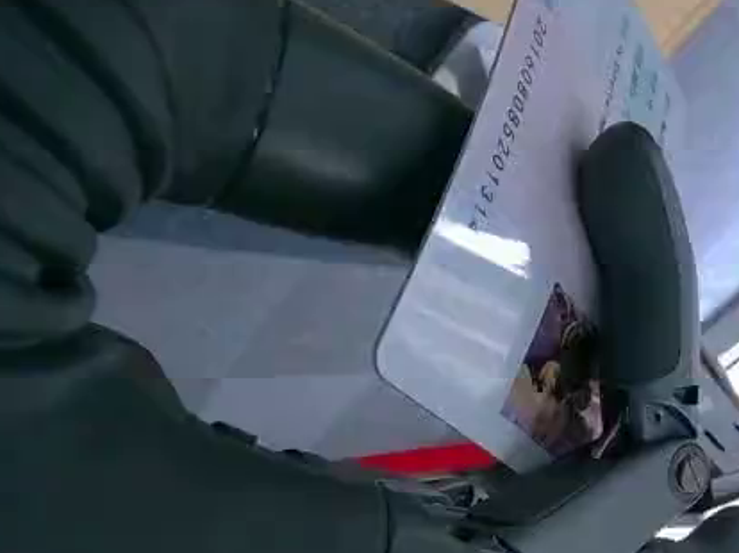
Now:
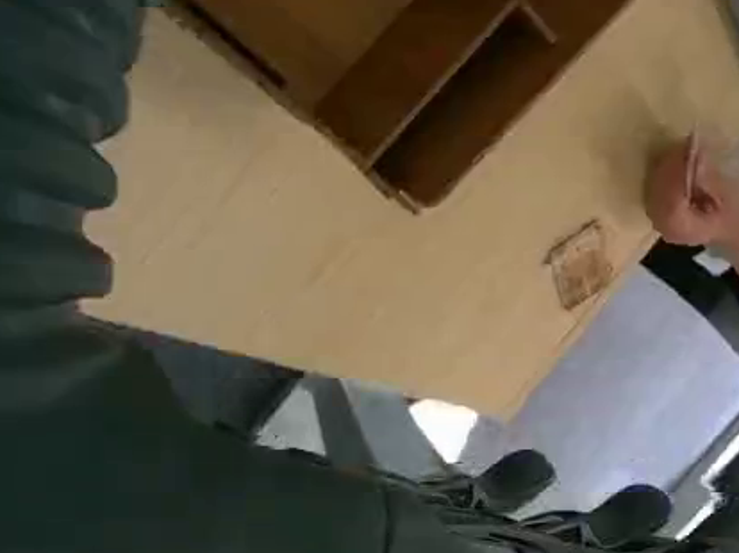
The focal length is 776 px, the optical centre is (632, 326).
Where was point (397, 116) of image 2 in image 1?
out of view
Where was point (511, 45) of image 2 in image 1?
out of view
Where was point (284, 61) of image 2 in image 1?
out of view
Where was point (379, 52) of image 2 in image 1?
out of view
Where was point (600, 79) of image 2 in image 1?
out of view
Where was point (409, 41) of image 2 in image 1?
out of view
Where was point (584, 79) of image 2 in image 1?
out of view
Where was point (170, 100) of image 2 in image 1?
out of view
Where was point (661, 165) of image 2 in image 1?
out of view
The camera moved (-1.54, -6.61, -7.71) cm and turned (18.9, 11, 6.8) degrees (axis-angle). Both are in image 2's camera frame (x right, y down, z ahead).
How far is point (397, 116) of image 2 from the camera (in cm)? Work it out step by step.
Match in image 1: out of view, so can't triangulate
Depth: about 33.1 cm
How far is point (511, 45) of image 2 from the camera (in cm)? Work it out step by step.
Match in image 1: out of view, so can't triangulate
Depth: about 35.7 cm
